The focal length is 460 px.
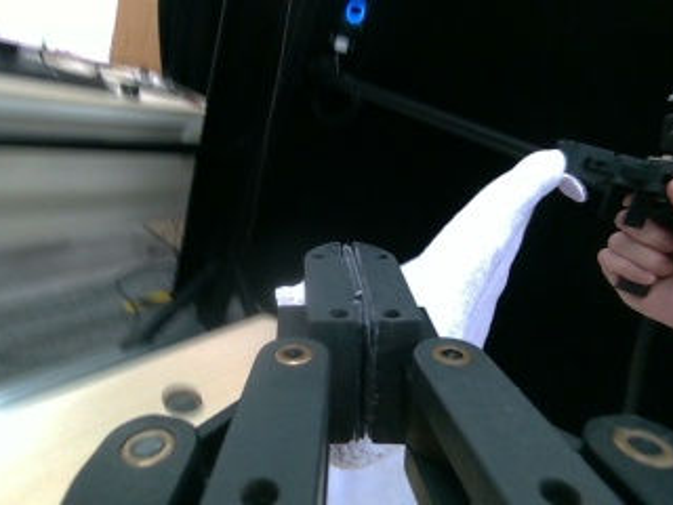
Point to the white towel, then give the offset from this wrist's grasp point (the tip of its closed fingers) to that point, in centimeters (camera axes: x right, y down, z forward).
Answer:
(478, 253), offset (4.6, -0.6, 4.5)

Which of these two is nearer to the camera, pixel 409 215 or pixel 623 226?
pixel 623 226

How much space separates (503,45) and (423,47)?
18.0 cm

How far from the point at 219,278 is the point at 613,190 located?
4.294 feet

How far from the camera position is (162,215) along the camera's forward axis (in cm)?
184.9

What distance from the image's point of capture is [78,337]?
1.431 metres

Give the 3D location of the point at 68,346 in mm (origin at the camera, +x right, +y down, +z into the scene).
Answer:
(-854, 298, 1380)

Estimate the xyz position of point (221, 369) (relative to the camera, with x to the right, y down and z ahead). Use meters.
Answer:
(-0.157, 0.160, 0.612)

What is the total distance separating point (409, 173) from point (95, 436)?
2.963 ft

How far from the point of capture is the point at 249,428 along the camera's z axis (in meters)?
0.055

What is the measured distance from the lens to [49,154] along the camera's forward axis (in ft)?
4.403

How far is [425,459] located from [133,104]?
154.0cm

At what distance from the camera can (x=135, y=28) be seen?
1784mm

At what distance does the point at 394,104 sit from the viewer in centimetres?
107.3

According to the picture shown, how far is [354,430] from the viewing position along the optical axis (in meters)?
0.083

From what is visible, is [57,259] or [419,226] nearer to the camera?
[419,226]

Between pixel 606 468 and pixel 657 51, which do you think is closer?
pixel 606 468

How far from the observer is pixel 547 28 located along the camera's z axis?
0.920m
